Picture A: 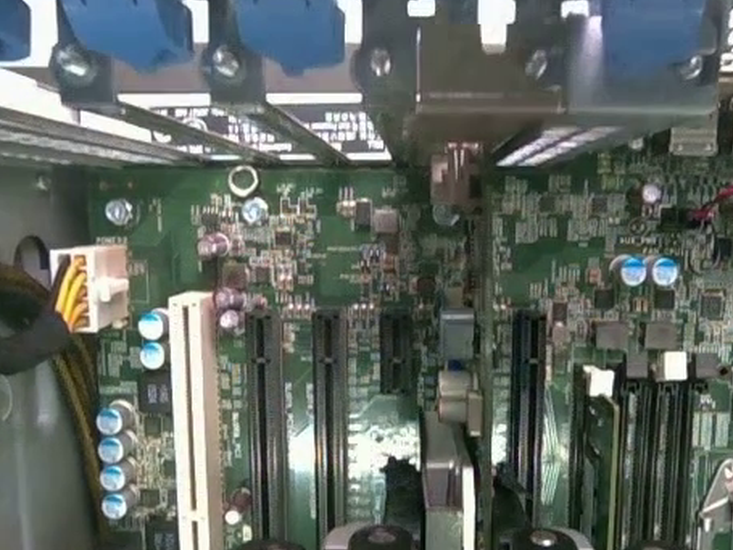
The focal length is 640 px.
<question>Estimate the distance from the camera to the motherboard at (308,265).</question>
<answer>19.8 centimetres</answer>
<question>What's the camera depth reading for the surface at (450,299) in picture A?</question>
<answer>19.3 centimetres</answer>
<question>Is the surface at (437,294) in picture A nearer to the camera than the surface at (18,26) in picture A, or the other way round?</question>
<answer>the surface at (18,26) in picture A</answer>
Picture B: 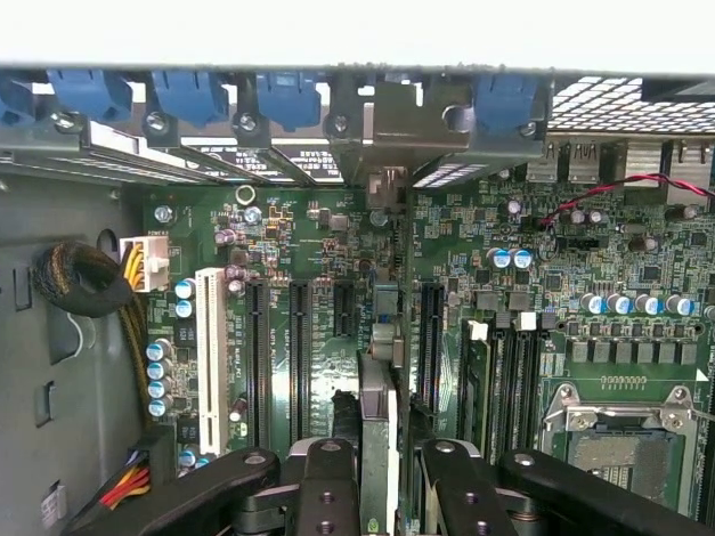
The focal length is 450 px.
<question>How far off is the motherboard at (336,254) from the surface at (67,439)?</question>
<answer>13.1 centimetres</answer>
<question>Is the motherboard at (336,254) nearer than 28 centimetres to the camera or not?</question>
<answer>yes</answer>
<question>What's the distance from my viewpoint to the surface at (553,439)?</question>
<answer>21.7 centimetres</answer>
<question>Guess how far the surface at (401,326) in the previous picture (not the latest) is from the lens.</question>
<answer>19.4 centimetres</answer>
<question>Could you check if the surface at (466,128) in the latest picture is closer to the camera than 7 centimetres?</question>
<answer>no</answer>
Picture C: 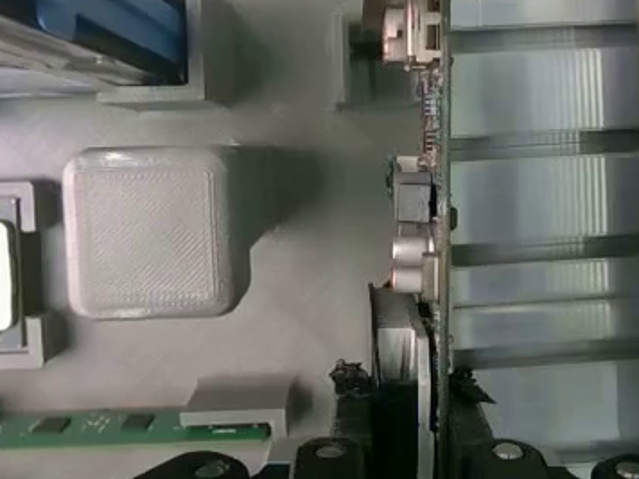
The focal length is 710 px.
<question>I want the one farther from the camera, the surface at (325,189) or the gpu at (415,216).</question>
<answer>the surface at (325,189)</answer>
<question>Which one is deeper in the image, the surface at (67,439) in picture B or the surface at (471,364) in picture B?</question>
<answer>the surface at (471,364) in picture B</answer>
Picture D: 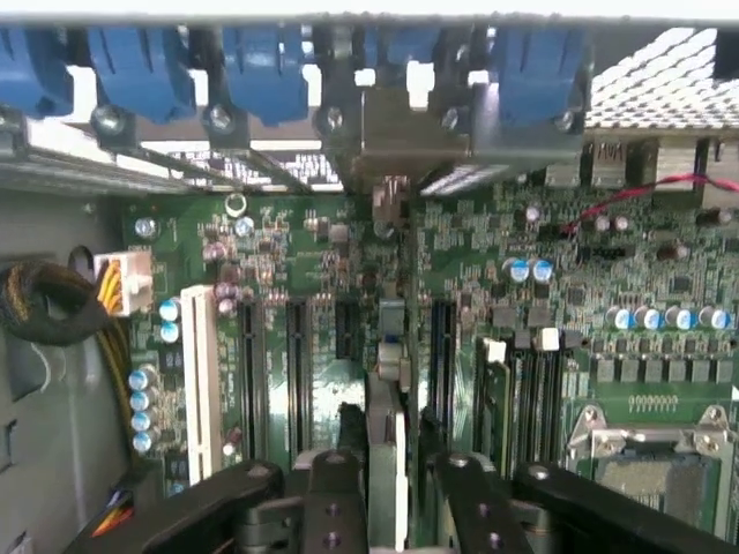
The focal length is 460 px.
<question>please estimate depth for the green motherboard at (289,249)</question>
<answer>19.2 centimetres</answer>
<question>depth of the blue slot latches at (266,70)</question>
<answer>6.8 centimetres</answer>
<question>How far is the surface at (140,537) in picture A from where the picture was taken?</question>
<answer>20.7 centimetres</answer>
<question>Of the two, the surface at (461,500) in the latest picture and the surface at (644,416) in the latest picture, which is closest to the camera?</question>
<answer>the surface at (461,500) in the latest picture</answer>
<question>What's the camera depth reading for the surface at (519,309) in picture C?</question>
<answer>26.5 centimetres</answer>
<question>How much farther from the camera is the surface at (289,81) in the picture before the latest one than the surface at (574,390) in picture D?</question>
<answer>5.0 centimetres</answer>
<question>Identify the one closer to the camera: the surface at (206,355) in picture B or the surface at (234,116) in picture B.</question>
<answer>the surface at (234,116) in picture B</answer>
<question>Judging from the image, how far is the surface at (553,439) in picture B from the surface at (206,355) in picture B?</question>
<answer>17.1 centimetres</answer>
